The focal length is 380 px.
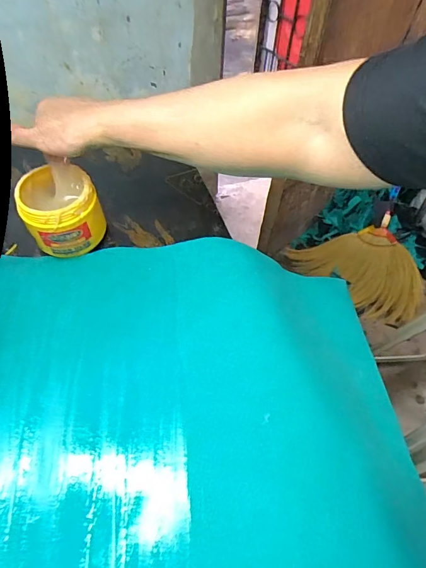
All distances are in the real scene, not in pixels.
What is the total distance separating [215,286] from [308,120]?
255 millimetres

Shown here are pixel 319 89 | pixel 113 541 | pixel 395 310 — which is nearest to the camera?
pixel 319 89

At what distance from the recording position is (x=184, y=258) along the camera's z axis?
1.663ft

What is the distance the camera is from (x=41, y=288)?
0.47 metres

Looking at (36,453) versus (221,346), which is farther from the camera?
(221,346)

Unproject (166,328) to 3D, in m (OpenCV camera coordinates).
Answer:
(-0.058, 0.054, 0.466)

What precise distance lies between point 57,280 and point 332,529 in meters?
0.41

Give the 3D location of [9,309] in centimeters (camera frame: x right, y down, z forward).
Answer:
(-24.4, 3.1, 45.5)

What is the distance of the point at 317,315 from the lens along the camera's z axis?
56.1 centimetres

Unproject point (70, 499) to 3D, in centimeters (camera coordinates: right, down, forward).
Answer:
(-13.2, 19.9, 35.0)

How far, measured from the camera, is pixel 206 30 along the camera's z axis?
3.464ft

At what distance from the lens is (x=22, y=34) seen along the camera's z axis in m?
0.93

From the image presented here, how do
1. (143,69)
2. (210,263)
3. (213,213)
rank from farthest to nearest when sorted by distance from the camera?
(143,69) > (213,213) > (210,263)

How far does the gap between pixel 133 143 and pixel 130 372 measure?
24.7 cm

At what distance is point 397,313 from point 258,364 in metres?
1.03

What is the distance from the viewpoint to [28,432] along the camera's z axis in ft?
1.21

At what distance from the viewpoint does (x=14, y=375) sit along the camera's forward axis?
1.314 ft

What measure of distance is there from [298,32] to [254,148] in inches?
72.51

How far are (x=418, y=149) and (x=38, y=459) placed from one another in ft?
1.31

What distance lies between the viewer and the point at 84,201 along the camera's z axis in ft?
1.50

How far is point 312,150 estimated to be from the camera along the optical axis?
11.80 inches

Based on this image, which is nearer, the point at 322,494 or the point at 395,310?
the point at 322,494

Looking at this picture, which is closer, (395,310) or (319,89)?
(319,89)
